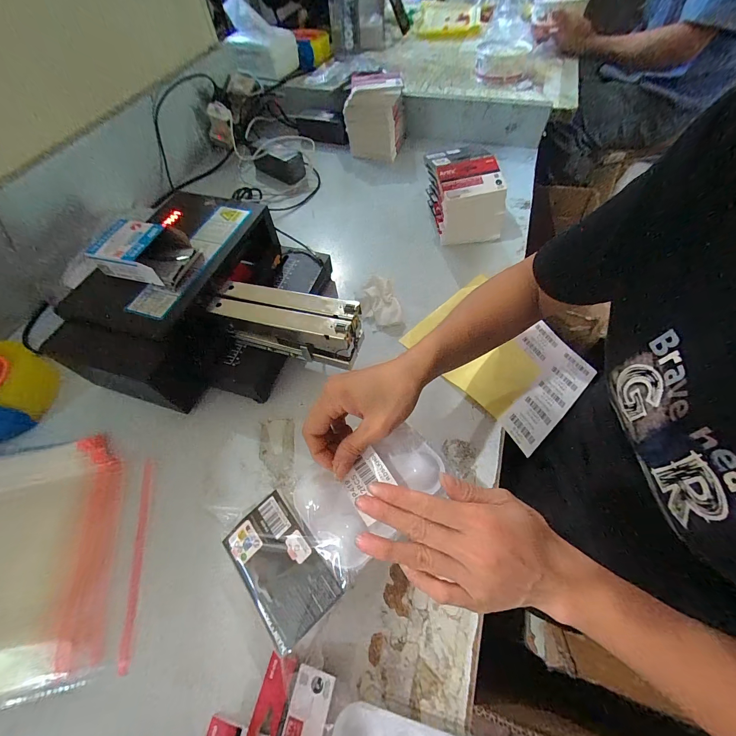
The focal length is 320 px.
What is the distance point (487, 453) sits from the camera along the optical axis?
38.9 centimetres

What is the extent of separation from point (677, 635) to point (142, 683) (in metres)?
0.43

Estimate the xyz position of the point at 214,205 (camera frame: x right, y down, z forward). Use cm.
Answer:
(-23.0, -24.4, 47.8)

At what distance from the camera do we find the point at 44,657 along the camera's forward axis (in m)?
0.30

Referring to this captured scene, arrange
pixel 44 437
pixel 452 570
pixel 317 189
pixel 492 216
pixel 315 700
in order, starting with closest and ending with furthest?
pixel 452 570 → pixel 315 700 → pixel 44 437 → pixel 492 216 → pixel 317 189

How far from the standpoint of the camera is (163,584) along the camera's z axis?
1.096 ft

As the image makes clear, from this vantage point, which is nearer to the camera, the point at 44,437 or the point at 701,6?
the point at 44,437

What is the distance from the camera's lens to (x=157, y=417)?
1.385 feet

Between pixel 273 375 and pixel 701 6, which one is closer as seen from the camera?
pixel 273 375

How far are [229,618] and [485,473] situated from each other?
309 mm

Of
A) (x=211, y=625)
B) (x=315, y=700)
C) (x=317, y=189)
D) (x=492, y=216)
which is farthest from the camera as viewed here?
(x=317, y=189)

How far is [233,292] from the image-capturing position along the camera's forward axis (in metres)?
0.41

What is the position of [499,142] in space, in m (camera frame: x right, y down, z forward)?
(0.297, -0.511, 0.722)

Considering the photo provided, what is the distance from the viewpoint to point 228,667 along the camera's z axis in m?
0.30

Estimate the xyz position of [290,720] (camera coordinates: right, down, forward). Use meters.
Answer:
(-0.064, 0.292, 0.265)

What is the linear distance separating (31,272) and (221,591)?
57.4 centimetres

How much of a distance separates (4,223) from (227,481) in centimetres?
52.1

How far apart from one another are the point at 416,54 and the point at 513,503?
1172 millimetres

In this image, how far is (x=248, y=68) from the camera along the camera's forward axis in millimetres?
808

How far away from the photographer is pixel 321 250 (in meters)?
0.62

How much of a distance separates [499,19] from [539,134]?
0.40 metres

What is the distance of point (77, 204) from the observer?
560 millimetres
